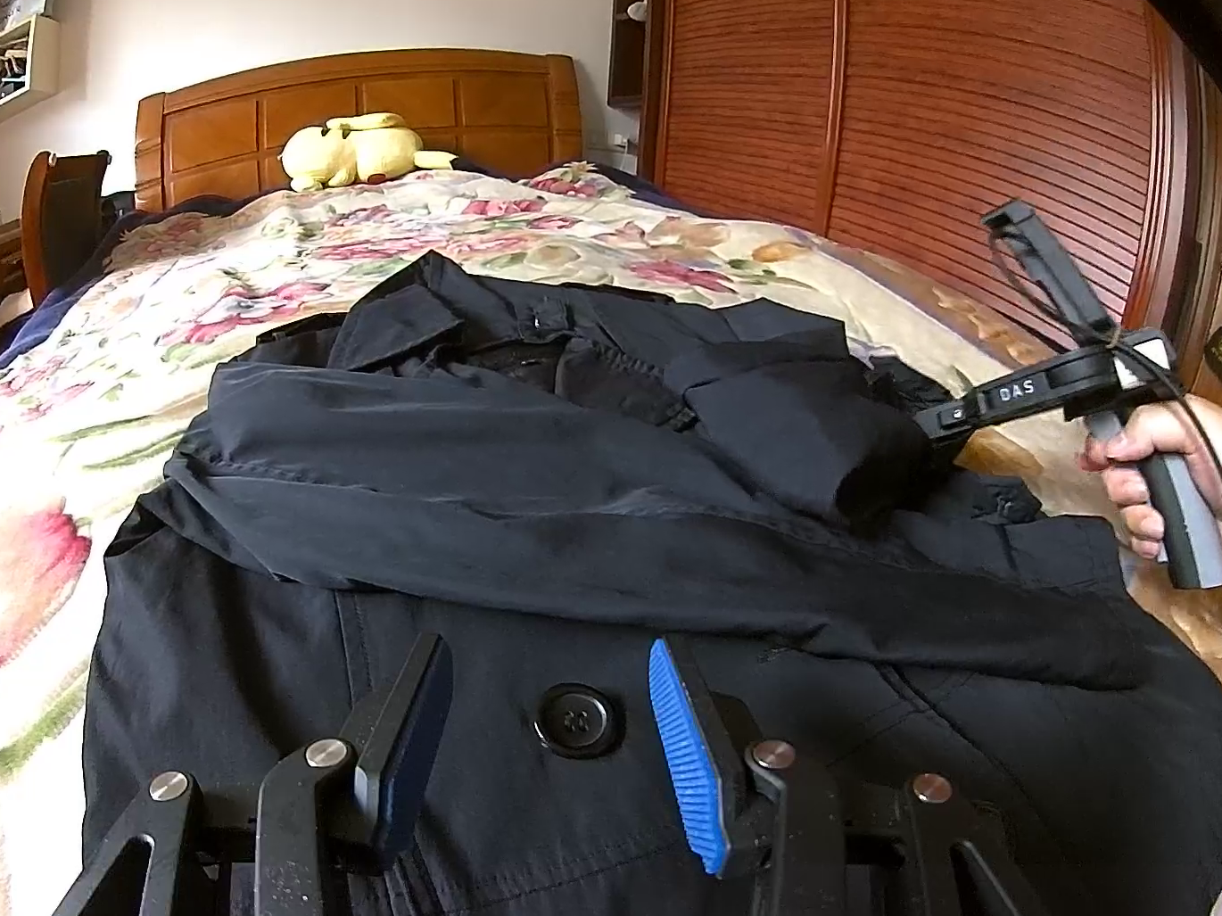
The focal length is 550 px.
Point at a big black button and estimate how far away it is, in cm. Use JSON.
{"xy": [579, 719], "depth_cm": 15.3}
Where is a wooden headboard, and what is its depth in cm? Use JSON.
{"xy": [358, 103], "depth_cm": 123.4}
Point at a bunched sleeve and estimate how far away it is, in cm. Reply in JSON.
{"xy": [815, 424], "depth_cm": 22.6}
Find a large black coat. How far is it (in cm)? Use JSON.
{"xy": [565, 523], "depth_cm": 21.9}
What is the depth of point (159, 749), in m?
0.122
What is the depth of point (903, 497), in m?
0.243
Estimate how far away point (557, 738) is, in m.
0.147
